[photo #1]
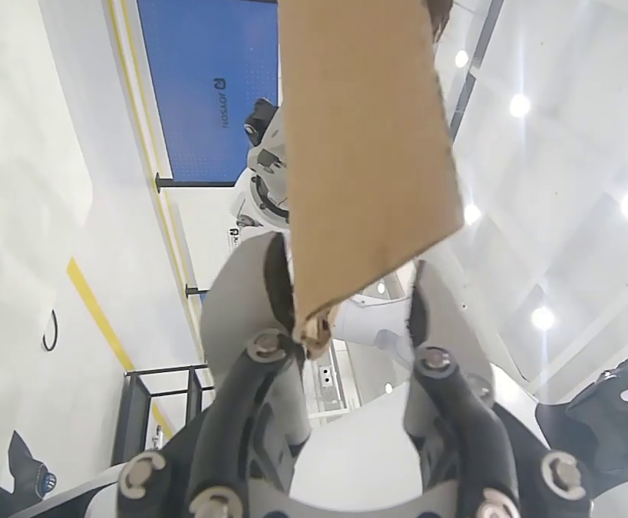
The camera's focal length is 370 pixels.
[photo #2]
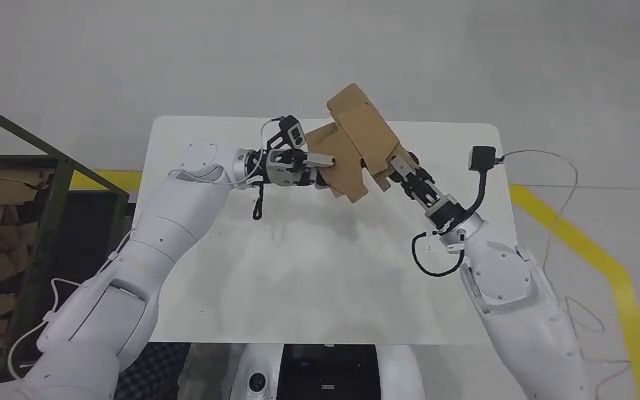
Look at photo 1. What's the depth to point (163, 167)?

3.29 m

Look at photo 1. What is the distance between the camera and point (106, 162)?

2.34 m

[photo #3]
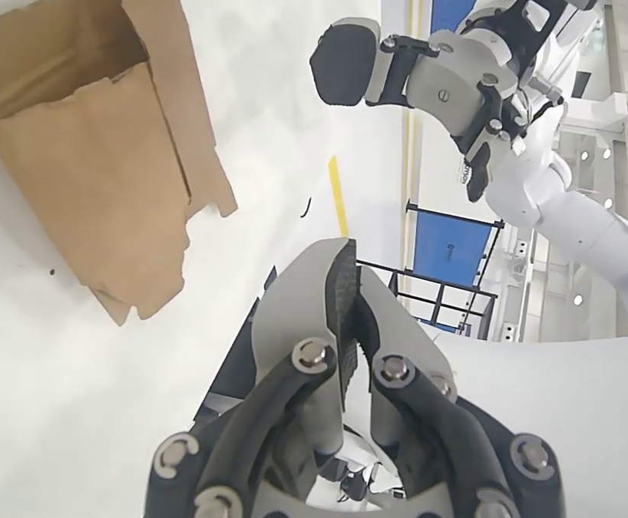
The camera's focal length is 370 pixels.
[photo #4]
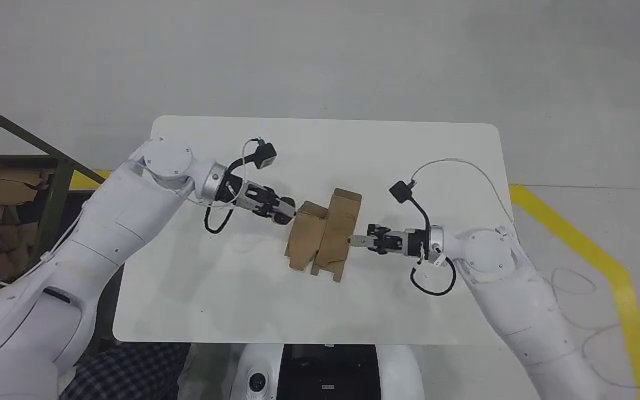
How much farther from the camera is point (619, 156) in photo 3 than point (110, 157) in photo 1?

2.39 m

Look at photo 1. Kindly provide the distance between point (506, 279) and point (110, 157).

4.26 m

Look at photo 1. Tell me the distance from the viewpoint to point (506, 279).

4.38 m

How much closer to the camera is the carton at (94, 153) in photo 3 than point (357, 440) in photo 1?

0.30 m

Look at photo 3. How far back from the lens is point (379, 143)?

2.74 m

